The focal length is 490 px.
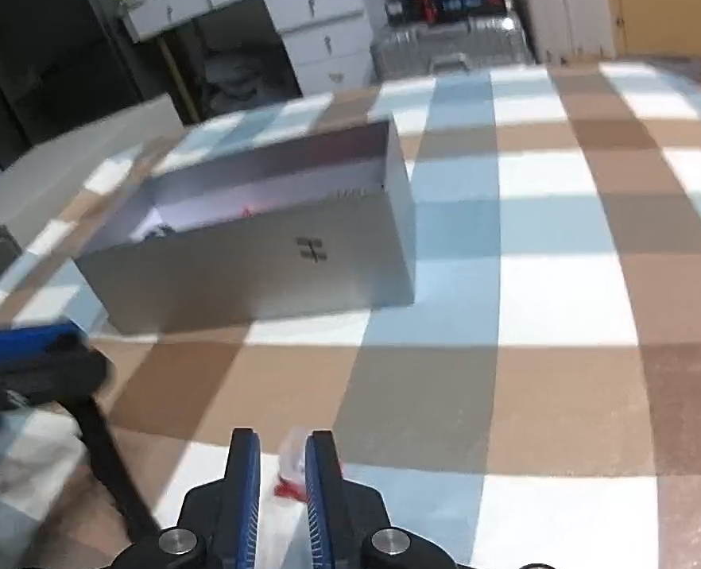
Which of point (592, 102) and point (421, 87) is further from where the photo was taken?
point (421, 87)

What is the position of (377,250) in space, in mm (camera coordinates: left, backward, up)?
(-12, -224, 15)

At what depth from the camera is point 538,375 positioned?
0.189 m

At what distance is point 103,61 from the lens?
177.0 cm

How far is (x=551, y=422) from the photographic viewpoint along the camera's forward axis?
170mm

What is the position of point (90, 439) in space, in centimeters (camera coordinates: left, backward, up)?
(9.6, -15.8, -5.8)

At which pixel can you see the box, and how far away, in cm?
(268, 275), 24.0 cm

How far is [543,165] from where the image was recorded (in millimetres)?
319

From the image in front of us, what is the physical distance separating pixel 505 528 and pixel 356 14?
68.05 inches

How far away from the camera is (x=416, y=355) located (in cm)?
21.5

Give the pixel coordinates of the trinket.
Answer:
[292, 466]

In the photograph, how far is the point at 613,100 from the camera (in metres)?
0.384

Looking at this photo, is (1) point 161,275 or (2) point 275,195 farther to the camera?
(2) point 275,195

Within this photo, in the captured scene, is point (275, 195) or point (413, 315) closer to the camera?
point (413, 315)

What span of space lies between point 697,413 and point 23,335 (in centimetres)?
26.4

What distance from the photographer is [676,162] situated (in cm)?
28.4

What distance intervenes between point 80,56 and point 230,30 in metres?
0.700

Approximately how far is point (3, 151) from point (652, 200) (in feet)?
10.167

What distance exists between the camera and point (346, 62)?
1664 millimetres
